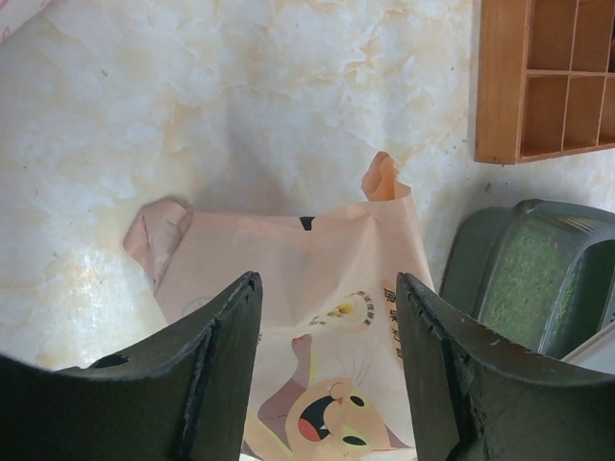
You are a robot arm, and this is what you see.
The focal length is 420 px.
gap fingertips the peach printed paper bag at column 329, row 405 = 0.13 m
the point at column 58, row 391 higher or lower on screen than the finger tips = lower
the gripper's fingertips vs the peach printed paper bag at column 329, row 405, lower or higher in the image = higher
